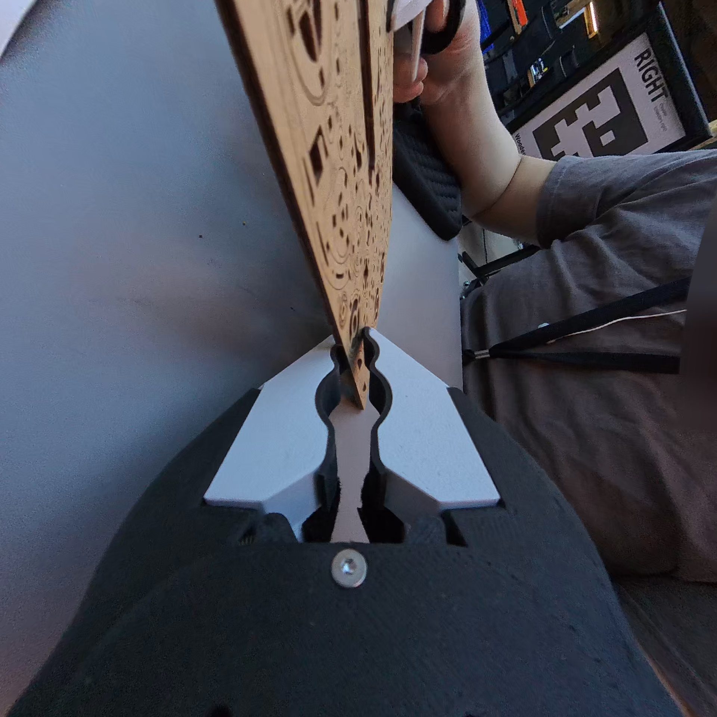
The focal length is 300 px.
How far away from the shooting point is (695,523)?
0.665ft

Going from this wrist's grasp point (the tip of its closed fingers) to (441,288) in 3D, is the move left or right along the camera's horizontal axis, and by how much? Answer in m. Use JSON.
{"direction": "right", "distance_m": 0.088}

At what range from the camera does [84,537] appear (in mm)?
89

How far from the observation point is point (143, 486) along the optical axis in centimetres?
10.2

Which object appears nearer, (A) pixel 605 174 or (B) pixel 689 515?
(B) pixel 689 515

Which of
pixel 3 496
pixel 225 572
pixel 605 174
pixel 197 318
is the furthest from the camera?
pixel 605 174

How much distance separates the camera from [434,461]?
0.072 metres

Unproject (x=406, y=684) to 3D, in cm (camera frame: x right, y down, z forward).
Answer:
(0.6, 4.2, 3.9)

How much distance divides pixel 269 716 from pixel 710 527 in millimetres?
301

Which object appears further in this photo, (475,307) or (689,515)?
(475,307)

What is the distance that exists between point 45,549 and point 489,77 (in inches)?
159.89

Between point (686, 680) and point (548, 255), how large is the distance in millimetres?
358

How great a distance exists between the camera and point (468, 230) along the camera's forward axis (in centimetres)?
297.9

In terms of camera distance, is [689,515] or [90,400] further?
[689,515]

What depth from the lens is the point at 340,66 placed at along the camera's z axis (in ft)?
0.261

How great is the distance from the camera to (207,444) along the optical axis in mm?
77

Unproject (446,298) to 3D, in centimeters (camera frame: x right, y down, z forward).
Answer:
(9.4, -6.4, 32.2)

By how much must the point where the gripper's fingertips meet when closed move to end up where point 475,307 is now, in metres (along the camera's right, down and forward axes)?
(0.146, -0.049, 0.221)

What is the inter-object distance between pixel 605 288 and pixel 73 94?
0.383 m

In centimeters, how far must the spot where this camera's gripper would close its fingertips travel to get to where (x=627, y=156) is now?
42.2

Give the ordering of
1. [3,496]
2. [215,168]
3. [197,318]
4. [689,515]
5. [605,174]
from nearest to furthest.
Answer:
[3,496] → [197,318] → [215,168] → [689,515] → [605,174]

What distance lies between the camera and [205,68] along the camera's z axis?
0.508 feet

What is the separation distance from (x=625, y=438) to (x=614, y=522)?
0.064 m

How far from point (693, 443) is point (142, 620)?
0.318 m

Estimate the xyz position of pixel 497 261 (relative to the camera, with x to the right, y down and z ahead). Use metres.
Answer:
(1.054, -0.732, 2.273)

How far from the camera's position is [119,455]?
0.324 ft

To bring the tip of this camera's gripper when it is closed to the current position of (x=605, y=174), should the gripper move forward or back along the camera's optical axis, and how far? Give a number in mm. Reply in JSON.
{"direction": "forward", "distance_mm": 190}
